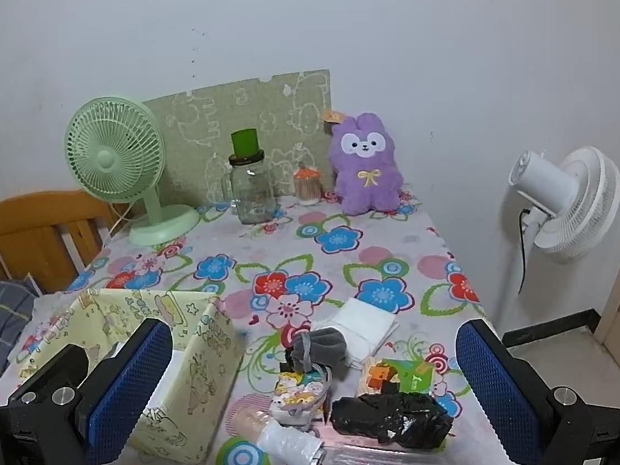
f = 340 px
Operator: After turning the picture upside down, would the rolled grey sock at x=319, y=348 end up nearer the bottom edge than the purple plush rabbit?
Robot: no
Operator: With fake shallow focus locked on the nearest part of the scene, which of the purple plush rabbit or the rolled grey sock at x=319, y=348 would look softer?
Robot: the purple plush rabbit
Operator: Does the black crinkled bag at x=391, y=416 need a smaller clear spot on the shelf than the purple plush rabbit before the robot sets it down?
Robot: yes
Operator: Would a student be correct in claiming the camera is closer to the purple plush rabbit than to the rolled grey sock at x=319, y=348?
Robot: no
